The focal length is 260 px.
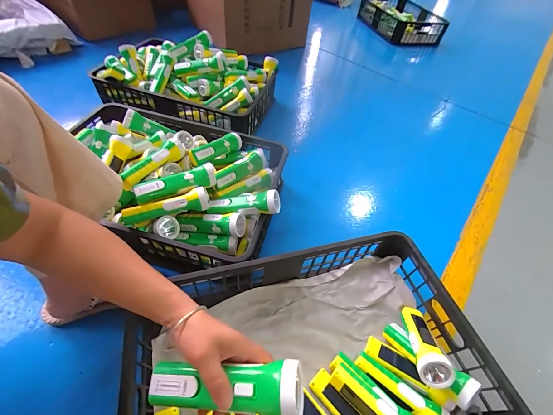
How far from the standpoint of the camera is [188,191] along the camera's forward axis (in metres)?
0.582

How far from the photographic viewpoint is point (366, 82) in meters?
1.633

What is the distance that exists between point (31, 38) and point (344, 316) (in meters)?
1.600

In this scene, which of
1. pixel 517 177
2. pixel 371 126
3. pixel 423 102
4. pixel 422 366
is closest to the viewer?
pixel 422 366

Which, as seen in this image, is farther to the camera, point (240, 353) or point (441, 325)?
point (441, 325)

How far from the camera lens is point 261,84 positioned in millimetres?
1024

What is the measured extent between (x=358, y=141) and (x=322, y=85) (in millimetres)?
504

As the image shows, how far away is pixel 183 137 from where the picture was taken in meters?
0.673

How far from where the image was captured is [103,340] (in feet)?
1.705

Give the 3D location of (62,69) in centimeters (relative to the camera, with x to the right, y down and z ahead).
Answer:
(-100.7, -64.9, 123.4)

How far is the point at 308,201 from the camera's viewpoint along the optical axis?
827mm

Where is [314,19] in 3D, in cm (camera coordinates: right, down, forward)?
(33.7, -167.1, 233.5)

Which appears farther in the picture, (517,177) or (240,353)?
(517,177)

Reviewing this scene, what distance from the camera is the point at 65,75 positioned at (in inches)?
48.96

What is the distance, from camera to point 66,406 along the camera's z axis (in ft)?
1.494

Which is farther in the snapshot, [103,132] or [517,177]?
[517,177]

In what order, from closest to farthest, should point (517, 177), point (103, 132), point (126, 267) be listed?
1. point (126, 267)
2. point (103, 132)
3. point (517, 177)

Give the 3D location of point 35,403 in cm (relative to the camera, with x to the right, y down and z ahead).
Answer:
(-41.9, 34.1, 45.7)

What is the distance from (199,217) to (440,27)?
2449mm

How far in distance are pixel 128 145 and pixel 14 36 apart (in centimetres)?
98.9

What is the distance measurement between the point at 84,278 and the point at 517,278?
173.7 cm

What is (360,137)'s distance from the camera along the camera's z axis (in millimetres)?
1875

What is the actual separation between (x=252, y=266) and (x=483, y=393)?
0.472m
